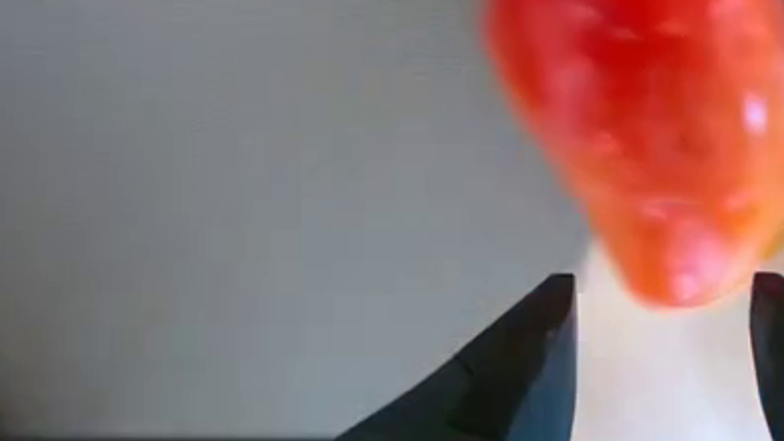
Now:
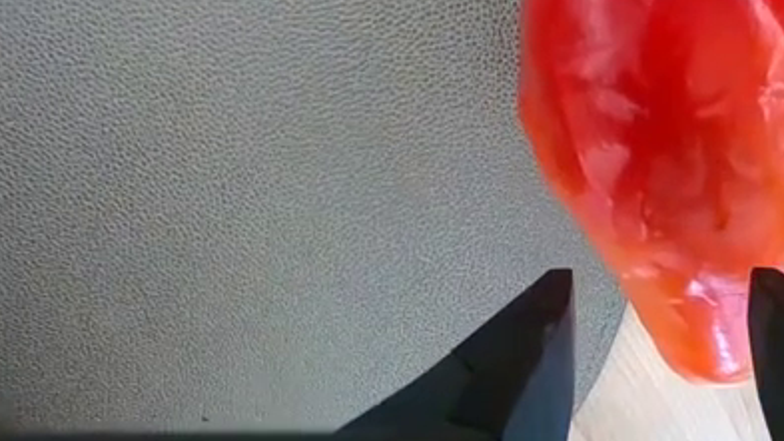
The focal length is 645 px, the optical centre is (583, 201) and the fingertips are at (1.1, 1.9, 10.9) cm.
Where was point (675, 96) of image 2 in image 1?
[637, 17]
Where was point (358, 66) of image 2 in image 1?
out of view
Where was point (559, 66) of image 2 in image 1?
out of view
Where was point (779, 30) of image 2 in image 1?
out of view
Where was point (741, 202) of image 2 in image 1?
[699, 122]
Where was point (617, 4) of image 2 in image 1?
out of view
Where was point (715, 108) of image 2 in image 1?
[676, 30]
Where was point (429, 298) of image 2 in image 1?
[410, 240]
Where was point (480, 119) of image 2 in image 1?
[446, 50]
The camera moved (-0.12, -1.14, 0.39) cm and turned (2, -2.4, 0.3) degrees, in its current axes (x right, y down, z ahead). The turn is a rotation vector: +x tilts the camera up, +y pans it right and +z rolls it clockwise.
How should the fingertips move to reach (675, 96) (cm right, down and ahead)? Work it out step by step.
In image 1: (637, 17)
Lens distortion: small
Without the rotation = (637, 17) rotated by (-2, 2.4, -0.3) degrees = (663, 40)
Shift in y = 40 - 96 = -56 px
Pixels from centre = 40 - 201 = -161 px
Depth = (focal length * move down - pixels from centre * move ahead) / shift = (645 * (-1.14) - (-161) * 0.39) / (-56) = (-735.3 - (-62.79)) / (-56) = -672.51 / (-56) = 12.0 cm
Right of the camera = (x - centre x) * depth / focal length = (675 - 583) * 12.0 / 645 = 1.7 cm
Down from the camera = (y - centre y) * depth / focal length = (96 - 201) * 12.0 / 645 = -2.0 cm
Offset = (right, down, depth) - fingertips = (1.7, -2.0, 12.0) - (1.1, 1.9, 10.9) = (0.6, -3.9, 1.1) cm
Between the fingers? no
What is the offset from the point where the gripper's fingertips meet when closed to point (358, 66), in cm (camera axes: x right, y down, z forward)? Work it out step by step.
In image 1: out of view, so can't triangulate
Depth ~ 15.2 cm
Right of the camera = (x - centre x) * depth / focal length = (358 - 583) * 15.2 / 645 = -5.3 cm
Down from the camera = (y - centre y) * depth / focal length = (66 - 201) * 15.2 / 645 = -3.2 cm
Offset = (right, down, depth) - fingertips = (-5.3, -3.2, 15.2) - (1.1, 1.9, 10.9) = (-6.4, -5.1, 4.3) cm
Between the fingers? no
